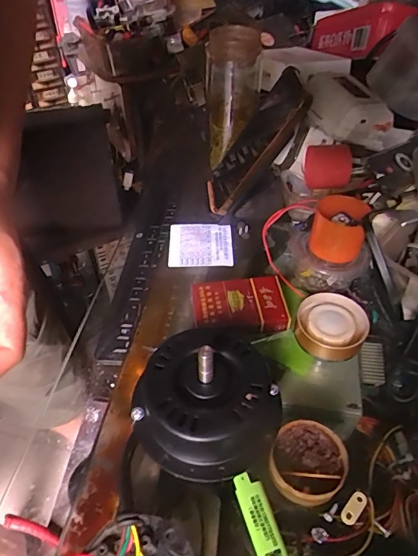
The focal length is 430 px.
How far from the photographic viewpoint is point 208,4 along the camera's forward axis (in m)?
0.929

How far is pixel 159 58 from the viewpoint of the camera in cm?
81.6

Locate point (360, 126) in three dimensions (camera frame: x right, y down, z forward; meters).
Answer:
(0.160, -0.160, 0.455)

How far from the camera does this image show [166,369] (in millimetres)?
303

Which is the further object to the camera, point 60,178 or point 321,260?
point 60,178

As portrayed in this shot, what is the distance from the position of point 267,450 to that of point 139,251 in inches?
15.69

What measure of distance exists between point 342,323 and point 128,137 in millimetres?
718

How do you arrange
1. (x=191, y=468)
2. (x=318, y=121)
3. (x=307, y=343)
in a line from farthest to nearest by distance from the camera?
(x=318, y=121), (x=307, y=343), (x=191, y=468)

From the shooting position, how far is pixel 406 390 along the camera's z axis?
0.385m

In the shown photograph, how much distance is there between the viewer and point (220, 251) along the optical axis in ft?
1.604

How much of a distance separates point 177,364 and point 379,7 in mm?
524

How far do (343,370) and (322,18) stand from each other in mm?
576

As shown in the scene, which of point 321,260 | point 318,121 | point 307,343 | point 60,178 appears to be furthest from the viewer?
point 60,178

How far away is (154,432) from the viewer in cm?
30.4

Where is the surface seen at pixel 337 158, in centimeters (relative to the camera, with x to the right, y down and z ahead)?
(13.3, -12.3, 44.4)

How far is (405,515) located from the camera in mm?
338

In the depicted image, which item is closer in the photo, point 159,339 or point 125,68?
point 159,339

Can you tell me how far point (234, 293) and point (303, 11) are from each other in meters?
0.613

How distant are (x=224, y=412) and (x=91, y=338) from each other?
1.028 feet

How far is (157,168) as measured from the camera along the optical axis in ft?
2.866

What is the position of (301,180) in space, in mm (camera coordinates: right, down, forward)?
(105, -110, 484)

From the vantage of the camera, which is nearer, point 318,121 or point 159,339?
point 159,339

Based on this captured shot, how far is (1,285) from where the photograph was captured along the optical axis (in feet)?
0.991
